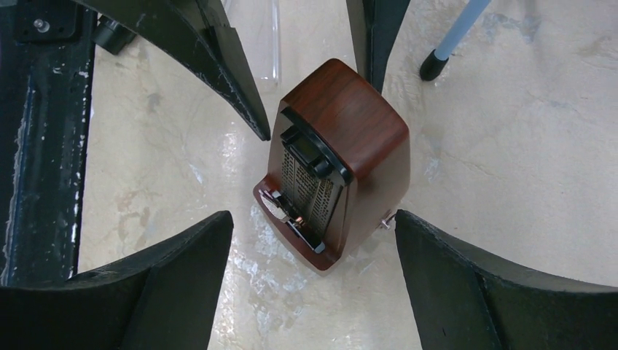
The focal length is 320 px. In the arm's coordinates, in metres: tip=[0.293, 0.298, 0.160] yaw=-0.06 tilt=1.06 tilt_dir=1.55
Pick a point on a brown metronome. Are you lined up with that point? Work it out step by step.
Brown metronome: pixel (329, 192)
Where the gripper would land, going straight down: (317, 242)
Error right in the image ≈ 0.009 m
Error up in the image ≈ 0.015 m
Image right, in the arm's axes = (cos(yaw), sin(yaw)) = (cos(-0.06), sin(-0.06)) = (0.998, -0.060)
Image up, in the arm's axes = (-sin(yaw), cos(yaw)) = (0.060, 0.998)
Move = error right × image right + error up × image up = 0.009 × (0.998, -0.060) + 0.015 × (0.060, 0.998) = (0.010, 0.014) m
Target = tip + move = (0.293, 0.298) + (0.010, 0.014) = (0.303, 0.312) m
Distance to move = √(0.010² + 0.014²) = 0.017 m
Lined up (within 0.02 m)? 0.017 < 0.02, so yes
